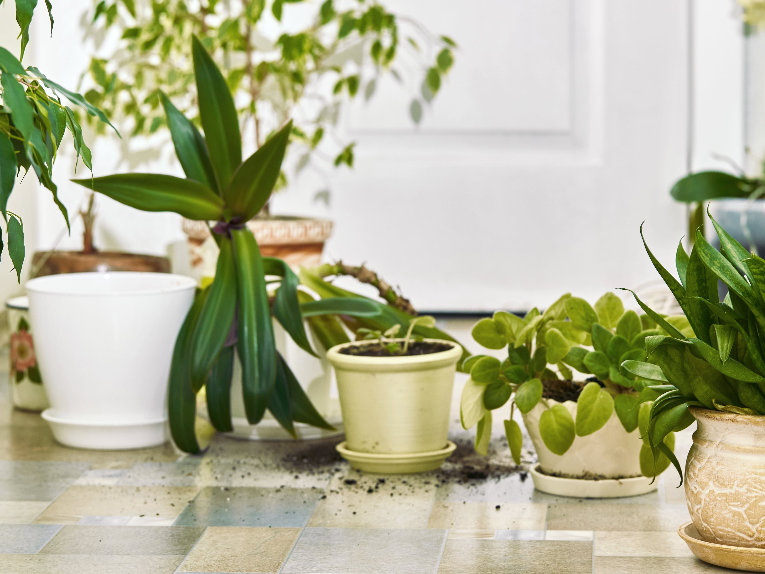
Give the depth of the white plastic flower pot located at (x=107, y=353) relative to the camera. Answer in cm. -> 159.7 centimeters
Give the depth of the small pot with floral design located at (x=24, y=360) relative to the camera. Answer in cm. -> 176.6 centimeters
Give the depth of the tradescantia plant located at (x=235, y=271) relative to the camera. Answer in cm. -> 159.6 centimeters
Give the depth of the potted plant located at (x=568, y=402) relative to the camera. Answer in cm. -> 146.2 centimeters
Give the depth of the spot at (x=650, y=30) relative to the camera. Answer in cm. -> 222.5 centimeters
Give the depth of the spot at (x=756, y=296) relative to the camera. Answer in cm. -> 125.2 centimeters
